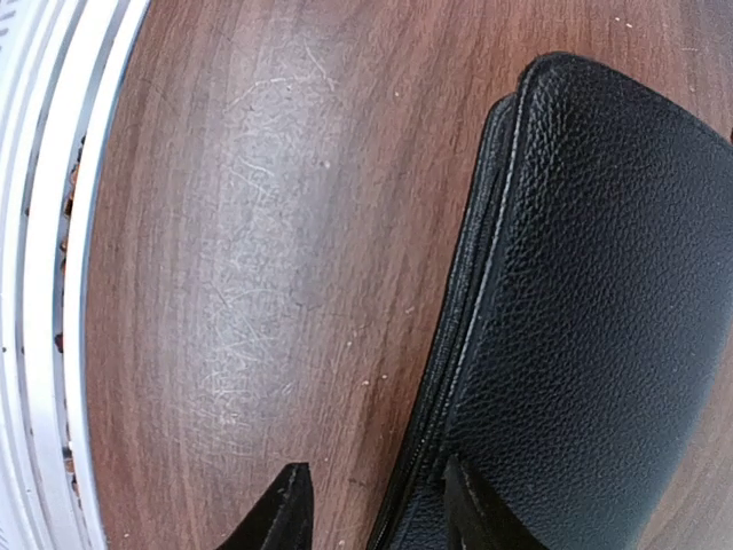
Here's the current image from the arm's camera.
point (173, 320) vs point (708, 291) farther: point (173, 320)
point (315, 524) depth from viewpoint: 130 mm
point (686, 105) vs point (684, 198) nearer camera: point (684, 198)
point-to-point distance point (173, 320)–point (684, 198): 173 mm
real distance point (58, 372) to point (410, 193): 166 mm
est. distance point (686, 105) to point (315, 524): 227 mm
